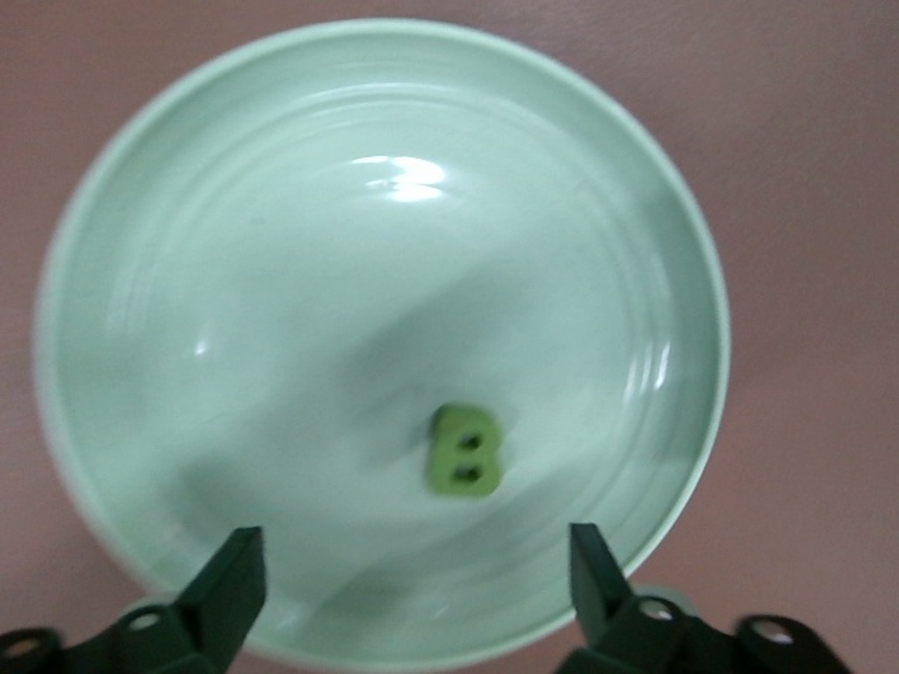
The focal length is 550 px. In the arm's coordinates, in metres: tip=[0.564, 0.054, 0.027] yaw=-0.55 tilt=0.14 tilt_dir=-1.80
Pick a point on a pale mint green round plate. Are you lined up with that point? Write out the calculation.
Pale mint green round plate: at (363, 225)
Spot straight below the gripper: (417, 489)
Offset right in the image ≈ -0.015 m
Offset up in the image ≈ 0.091 m
Image right, in the arm's axes = (cos(yaw), sin(yaw)) = (cos(-0.55), sin(-0.55)) = (0.853, -0.523)
Image up, in the arm's axes = (-sin(yaw), cos(yaw)) = (0.523, 0.853)
Move = offset right × image right + offset up × image up = -0.015 × (0.853, -0.523) + 0.091 × (0.523, 0.853) = (0.035, 0.085) m
Goal = tip + move = (0.564, 0.054) + (0.035, 0.085) = (0.599, 0.139) m
Distance to move = √(0.035² + 0.085²) = 0.092 m
Lined up (within 0.02 m)? 0.092 ≥ 0.02, so no
